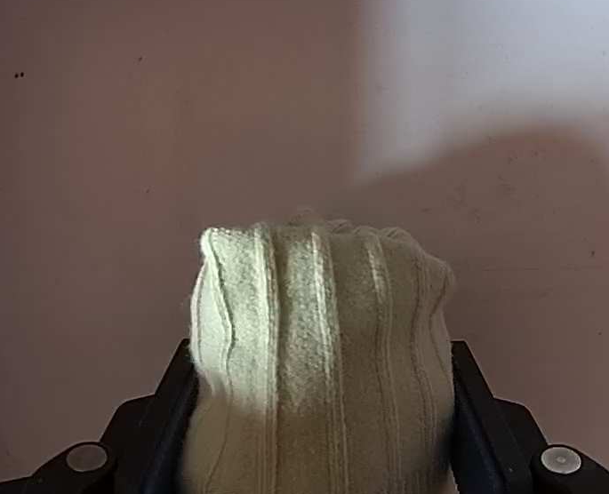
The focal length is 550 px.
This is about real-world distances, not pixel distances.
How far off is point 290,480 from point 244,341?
2.4 centimetres

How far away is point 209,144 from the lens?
0.139 m

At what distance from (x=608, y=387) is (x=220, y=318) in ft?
0.394

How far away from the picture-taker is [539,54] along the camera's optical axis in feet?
0.432

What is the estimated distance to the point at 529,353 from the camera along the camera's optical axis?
5.61 inches

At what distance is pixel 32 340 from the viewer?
14.9 cm

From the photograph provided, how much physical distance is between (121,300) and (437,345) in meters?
0.089

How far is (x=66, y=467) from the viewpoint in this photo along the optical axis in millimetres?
75

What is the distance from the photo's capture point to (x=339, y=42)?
0.440ft

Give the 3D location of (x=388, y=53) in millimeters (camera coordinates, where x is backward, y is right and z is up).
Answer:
(-134, 22, 50)

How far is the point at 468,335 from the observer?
143 mm

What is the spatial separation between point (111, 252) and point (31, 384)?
2.07 inches

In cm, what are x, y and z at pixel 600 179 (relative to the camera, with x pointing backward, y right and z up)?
(-13.6, 8.2, 1.7)

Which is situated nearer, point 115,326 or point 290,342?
point 290,342

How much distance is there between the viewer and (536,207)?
0.452 feet

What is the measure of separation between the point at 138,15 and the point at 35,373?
0.110 meters

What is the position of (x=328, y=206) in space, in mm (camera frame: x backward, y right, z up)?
(-139, 6, 10)

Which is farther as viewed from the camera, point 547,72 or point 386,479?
point 547,72

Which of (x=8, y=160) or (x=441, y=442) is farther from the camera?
(x=8, y=160)

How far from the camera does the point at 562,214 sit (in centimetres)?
13.8

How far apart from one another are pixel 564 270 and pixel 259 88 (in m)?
0.096
